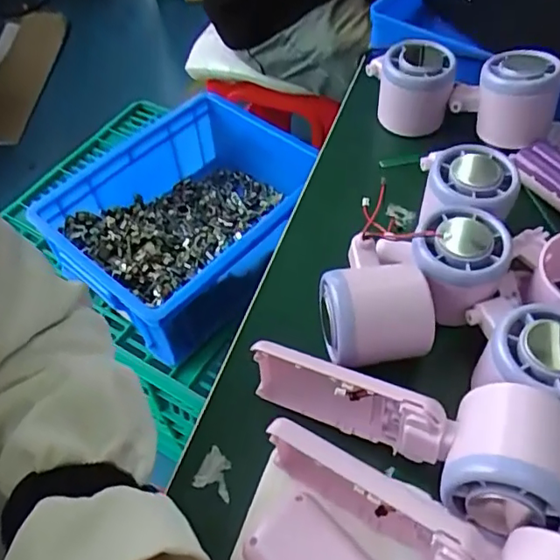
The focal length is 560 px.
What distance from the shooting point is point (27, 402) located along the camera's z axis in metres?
0.301

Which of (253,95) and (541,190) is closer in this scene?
(541,190)

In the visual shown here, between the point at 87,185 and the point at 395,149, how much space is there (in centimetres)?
45.3

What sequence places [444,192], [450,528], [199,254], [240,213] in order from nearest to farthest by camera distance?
[450,528], [444,192], [199,254], [240,213]

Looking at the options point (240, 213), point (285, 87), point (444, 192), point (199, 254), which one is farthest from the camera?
point (285, 87)

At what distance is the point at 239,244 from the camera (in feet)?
2.334

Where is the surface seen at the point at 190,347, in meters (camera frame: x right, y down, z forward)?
(-0.113, 0.085, 0.701)

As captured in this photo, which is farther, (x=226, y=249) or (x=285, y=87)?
(x=285, y=87)

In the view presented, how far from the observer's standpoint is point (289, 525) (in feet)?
0.835

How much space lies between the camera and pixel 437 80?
1.292 ft

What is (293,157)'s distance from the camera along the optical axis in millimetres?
762

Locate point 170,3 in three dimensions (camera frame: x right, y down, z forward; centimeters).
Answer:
(-34.4, -86.7, 174.0)

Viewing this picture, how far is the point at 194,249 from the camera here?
0.717m

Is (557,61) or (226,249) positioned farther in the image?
(226,249)

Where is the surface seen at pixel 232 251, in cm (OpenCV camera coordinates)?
(-6.0, -3.6, 70.1)

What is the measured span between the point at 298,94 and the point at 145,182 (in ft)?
0.976

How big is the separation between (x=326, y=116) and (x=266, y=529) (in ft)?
2.521

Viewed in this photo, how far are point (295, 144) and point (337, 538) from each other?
0.580m

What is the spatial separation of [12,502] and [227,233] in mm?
538

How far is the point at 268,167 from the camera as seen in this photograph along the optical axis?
81.1 centimetres

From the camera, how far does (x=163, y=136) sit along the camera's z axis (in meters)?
0.797

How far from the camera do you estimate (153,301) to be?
2.130 feet

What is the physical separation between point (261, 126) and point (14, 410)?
1.869ft
